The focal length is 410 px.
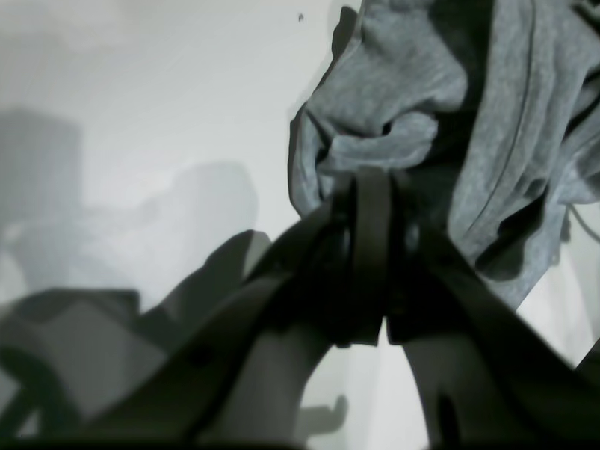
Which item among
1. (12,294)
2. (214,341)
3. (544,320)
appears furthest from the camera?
(544,320)

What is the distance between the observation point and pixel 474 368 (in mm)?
62

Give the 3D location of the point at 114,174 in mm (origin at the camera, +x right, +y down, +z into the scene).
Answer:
(-80, -22, 194)

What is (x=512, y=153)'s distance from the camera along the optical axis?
0.207 metres

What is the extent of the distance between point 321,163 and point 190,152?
2.70 inches

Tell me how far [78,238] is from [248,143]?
3.43 inches

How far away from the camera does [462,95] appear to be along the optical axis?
0.744 ft

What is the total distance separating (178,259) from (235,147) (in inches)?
2.44

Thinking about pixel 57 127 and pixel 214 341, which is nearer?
pixel 214 341

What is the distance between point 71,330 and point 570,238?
1.115ft

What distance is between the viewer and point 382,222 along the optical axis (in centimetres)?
9.9

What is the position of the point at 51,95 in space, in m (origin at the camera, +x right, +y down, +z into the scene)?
(-0.102, -0.054, 0.188)

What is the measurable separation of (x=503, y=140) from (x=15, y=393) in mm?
249

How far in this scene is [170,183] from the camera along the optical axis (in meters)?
0.202

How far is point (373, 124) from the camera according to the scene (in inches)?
8.88

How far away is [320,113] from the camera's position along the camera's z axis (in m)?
0.229

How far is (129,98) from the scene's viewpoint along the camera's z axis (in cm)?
19.9

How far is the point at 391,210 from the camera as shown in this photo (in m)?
0.101

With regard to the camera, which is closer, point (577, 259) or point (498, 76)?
point (498, 76)

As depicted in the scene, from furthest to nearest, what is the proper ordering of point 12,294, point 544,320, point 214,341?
point 544,320 → point 12,294 → point 214,341

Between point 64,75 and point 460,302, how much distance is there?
19.2 centimetres

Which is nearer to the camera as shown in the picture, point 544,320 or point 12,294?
point 12,294

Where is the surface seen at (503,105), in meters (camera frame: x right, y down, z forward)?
(0.110, -0.065, 0.206)
